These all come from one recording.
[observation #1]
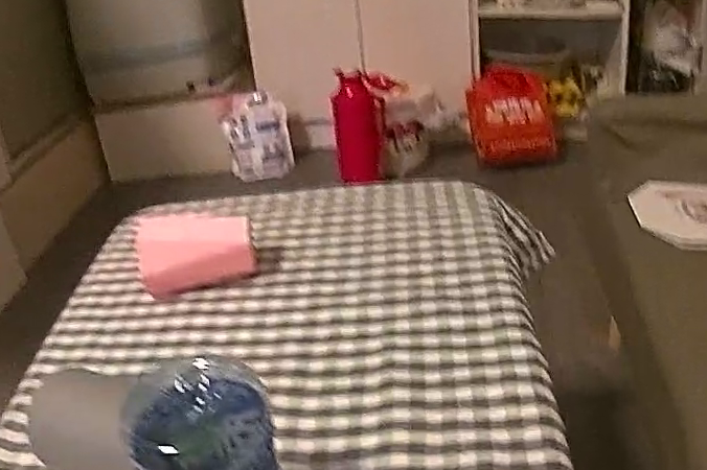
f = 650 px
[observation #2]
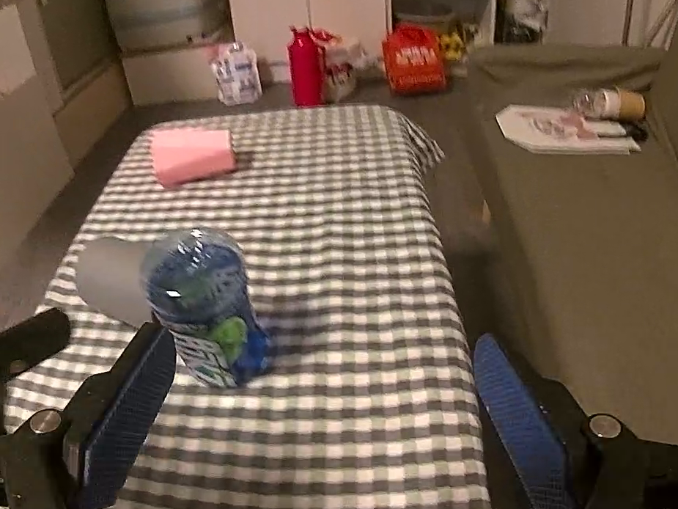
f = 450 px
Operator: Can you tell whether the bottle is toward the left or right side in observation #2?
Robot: left
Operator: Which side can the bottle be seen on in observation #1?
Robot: left
